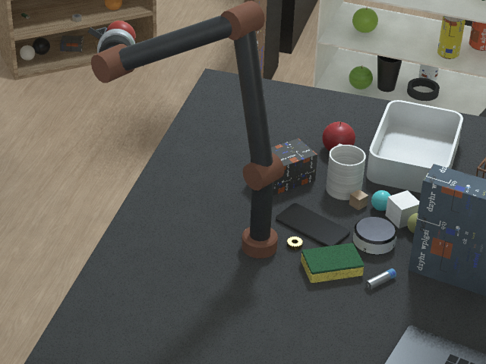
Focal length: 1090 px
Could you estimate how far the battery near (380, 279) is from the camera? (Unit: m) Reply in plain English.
From the look of it, the battery near (380, 279) is 2.07 m from the camera.

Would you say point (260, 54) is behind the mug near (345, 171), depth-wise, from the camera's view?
yes

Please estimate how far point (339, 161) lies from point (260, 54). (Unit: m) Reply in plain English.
The Euclidean distance from point (339, 161) to point (260, 54) measures 1.31 m.

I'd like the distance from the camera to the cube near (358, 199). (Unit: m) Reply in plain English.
From the look of it, the cube near (358, 199) is 2.25 m from the camera.

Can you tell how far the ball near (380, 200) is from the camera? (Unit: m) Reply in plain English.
The z-distance from the camera to the ball near (380, 200) is 2.24 m.

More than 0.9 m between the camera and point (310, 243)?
yes

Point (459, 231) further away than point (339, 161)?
no

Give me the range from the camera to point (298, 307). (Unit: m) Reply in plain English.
The estimated depth of point (298, 307) from the camera is 2.02 m.

